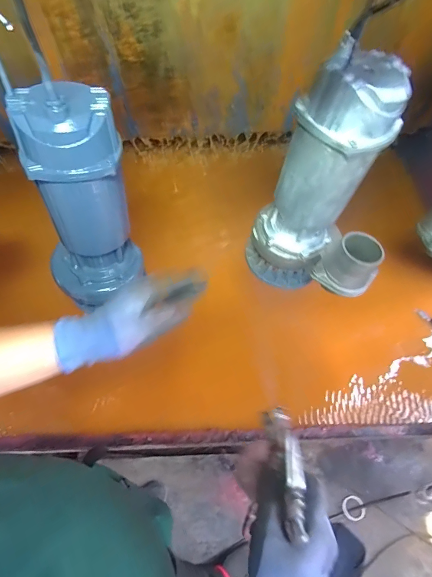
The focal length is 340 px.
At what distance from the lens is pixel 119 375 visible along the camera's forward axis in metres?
1.287

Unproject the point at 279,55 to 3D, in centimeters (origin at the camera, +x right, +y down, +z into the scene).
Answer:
(19.9, -73.1, 106.5)

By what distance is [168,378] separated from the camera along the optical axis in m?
1.287

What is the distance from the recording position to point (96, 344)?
14.72 inches

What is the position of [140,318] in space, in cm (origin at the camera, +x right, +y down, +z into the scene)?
(-8.6, 3.4, 38.6)

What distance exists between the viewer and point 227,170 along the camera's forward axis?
151.8 cm

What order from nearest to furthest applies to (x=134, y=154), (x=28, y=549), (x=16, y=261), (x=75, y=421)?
(x=28, y=549) < (x=75, y=421) < (x=16, y=261) < (x=134, y=154)

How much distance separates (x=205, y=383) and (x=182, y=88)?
1.054 meters

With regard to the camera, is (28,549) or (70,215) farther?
(70,215)

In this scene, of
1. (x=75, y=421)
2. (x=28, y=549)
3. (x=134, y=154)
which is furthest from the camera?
(x=134, y=154)

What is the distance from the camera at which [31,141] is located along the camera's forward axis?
415 mm

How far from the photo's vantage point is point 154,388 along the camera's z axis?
127.1cm

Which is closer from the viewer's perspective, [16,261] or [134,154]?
[16,261]

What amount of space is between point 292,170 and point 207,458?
3.892 ft

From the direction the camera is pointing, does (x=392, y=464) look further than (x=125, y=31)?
Yes

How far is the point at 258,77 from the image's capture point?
1.137m

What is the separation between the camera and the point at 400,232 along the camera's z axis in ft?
4.235

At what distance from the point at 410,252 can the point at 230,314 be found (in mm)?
722

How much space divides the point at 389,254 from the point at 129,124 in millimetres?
1116

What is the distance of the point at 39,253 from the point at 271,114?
106.9 cm

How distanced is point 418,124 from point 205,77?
0.876 meters

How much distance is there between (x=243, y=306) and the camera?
136.3cm

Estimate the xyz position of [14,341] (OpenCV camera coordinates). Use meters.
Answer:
(-0.221, 0.058, 0.371)
